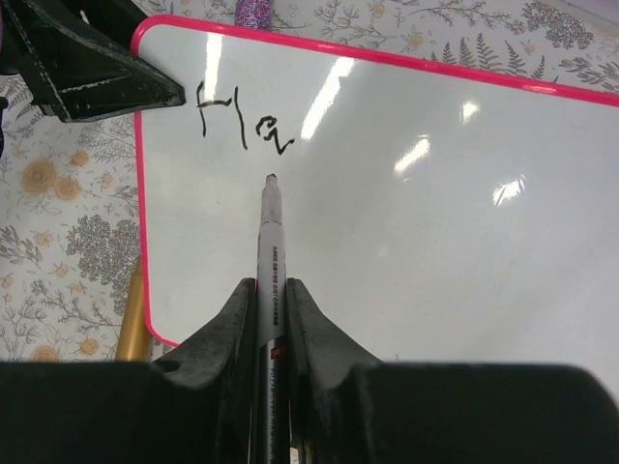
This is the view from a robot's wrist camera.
Prompt: what depth is the point at (x=103, y=200) at
[metres]
Response: 0.471 meters.

Prompt: Range to the point at (x=280, y=332) in metres?
Response: 0.115 meters.

Prompt: Out of the point at (x=475, y=340) and the point at (x=530, y=261), which is closer in?
Response: The point at (x=530, y=261).

Prompt: Checking: how far is the point at (x=153, y=167) from my camera right now in metres?
Response: 0.310 meters.

Prompt: How far into the scene is the point at (x=536, y=230), counting from the camera in metres?
Response: 0.286 meters.

Prompt: Camera distance of the point at (x=181, y=224) in metres?
Response: 0.333 meters.

Prompt: Distance, the point at (x=103, y=200) to the point at (x=475, y=340) in metres?
Response: 0.413 meters.

Prompt: Give an estimate of the distance between the point at (x=181, y=224) and the point at (x=153, y=167). [metres]
Response: 0.051 meters.

